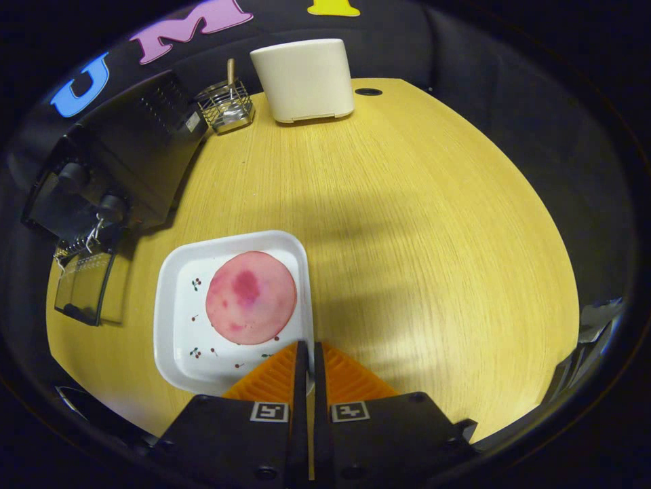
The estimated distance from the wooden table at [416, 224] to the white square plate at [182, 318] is 24.9 cm.
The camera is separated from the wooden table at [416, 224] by 19.7 cm.
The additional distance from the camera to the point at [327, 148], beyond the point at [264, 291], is 9.2 cm.
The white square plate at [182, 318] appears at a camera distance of 17.3 cm.
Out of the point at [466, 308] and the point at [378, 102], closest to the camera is the point at [466, 308].
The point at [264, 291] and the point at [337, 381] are 10.7 cm apart.
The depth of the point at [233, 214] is 23.1 cm.
